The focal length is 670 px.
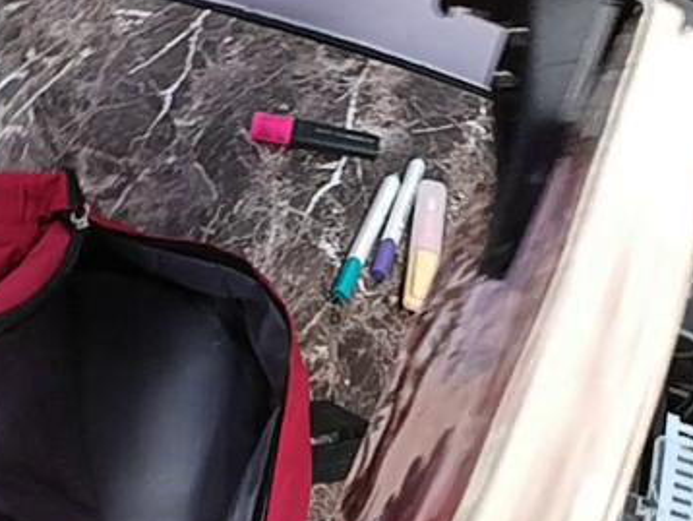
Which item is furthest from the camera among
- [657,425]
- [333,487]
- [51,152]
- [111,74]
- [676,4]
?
[111,74]

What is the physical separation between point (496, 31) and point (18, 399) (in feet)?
1.791

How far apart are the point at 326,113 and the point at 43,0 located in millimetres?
337

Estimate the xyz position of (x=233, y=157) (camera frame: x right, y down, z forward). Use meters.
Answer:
(-0.092, -0.084, 0.531)

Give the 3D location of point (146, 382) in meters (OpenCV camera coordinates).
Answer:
(-0.126, 0.074, 0.398)

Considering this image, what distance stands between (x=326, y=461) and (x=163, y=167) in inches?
10.45

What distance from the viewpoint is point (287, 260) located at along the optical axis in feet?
1.590

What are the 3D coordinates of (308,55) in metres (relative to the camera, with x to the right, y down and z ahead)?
(-0.037, -0.195, 0.612)

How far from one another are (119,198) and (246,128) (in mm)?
124

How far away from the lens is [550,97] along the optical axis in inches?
5.63

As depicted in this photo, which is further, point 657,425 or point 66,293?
point 657,425

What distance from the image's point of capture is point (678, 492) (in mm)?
422

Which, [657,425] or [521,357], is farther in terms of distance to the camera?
[657,425]

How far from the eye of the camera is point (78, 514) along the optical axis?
1.083ft

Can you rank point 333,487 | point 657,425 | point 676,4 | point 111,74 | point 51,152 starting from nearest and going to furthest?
point 676,4
point 333,487
point 657,425
point 51,152
point 111,74

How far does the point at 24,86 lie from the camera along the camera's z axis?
54.7 centimetres

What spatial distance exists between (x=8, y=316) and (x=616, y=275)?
29.4 cm

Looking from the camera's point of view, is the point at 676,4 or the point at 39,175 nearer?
the point at 676,4

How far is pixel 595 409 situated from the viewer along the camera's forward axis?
0.268ft

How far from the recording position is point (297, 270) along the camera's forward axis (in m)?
0.481

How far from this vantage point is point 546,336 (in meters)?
0.084

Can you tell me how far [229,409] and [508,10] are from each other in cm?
29.3

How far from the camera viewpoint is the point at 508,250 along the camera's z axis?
0.144 m
